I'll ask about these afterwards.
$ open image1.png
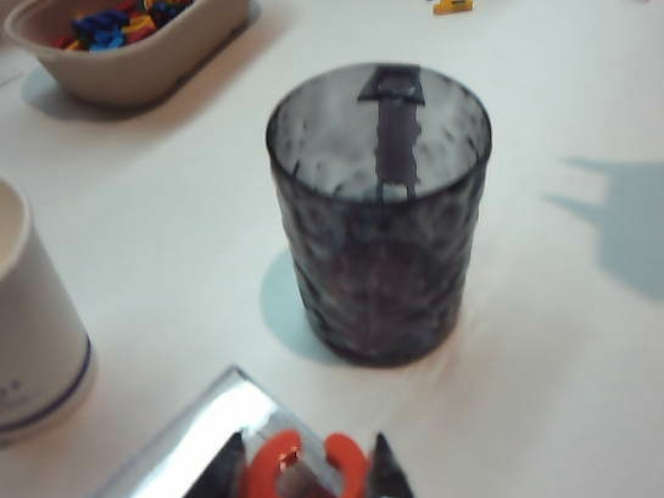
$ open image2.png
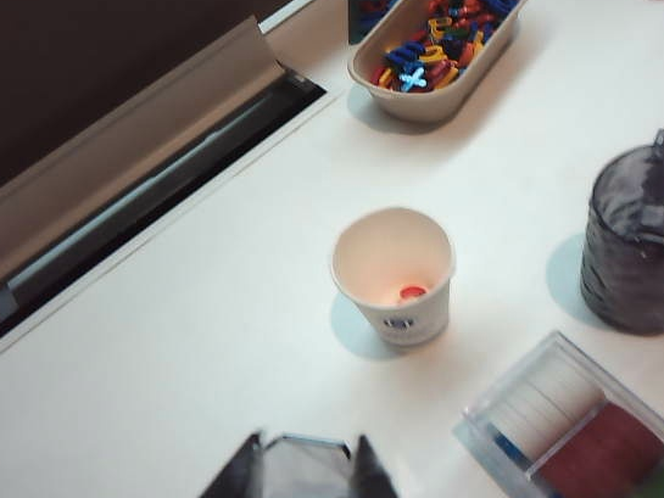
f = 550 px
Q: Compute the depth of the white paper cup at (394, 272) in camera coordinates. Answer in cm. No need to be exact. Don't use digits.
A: Thirty-seven centimetres
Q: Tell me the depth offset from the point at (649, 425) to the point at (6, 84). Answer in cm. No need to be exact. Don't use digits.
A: Twenty-one centimetres
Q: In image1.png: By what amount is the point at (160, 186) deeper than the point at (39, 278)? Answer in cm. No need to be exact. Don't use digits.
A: Thirteen centimetres
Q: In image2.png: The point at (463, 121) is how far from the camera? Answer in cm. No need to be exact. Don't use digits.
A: Forty-eight centimetres
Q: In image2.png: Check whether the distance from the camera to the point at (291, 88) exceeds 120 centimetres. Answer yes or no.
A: No
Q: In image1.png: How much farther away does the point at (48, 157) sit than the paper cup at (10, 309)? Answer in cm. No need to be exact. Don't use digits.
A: Seventeen centimetres
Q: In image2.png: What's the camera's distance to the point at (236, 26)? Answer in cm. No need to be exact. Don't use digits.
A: Fifty-nine centimetres
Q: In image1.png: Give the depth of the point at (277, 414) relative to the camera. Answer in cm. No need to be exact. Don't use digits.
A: Eighteen centimetres
